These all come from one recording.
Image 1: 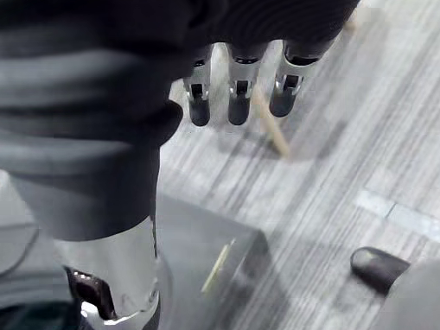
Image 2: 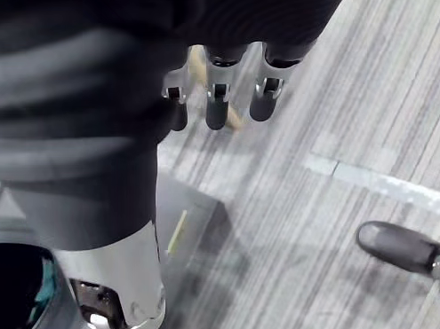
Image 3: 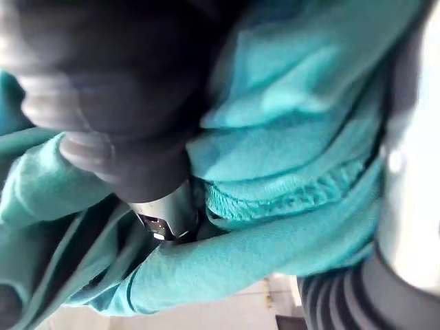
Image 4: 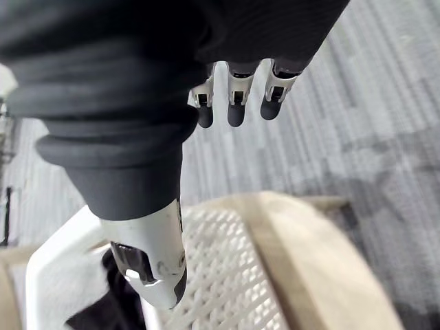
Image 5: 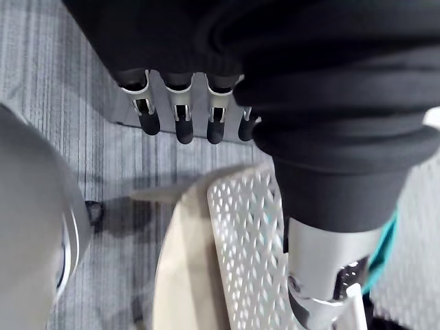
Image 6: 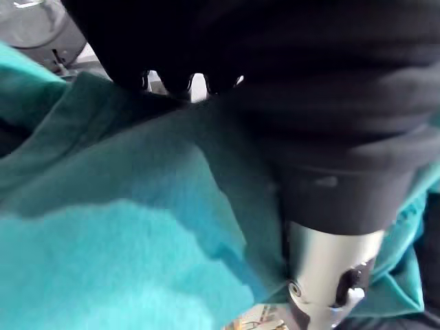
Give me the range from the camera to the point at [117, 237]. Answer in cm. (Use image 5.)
52.7 centimetres

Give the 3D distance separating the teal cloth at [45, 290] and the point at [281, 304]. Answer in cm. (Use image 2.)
44.0 centimetres

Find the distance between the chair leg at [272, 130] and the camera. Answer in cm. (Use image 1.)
54.9 centimetres

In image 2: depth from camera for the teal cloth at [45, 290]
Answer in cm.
37.3 centimetres

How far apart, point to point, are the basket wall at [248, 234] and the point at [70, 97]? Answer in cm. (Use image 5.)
56.8 centimetres

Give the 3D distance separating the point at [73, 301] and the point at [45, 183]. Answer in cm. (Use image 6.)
4.3 centimetres

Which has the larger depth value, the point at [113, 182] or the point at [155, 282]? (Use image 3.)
the point at [155, 282]

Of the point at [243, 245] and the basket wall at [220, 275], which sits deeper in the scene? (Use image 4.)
the point at [243, 245]

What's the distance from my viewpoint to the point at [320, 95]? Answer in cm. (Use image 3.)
6.3 centimetres

